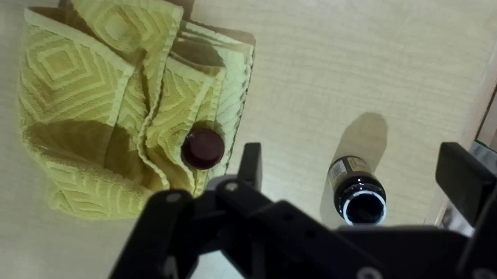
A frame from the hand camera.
### gripper aperture needed for the dark reddish-brown round cap?
41 mm

### Estimate depth: the folded yellow cloth.
296 mm

### What's the depth of the dark reddish-brown round cap in this frame?
328 mm

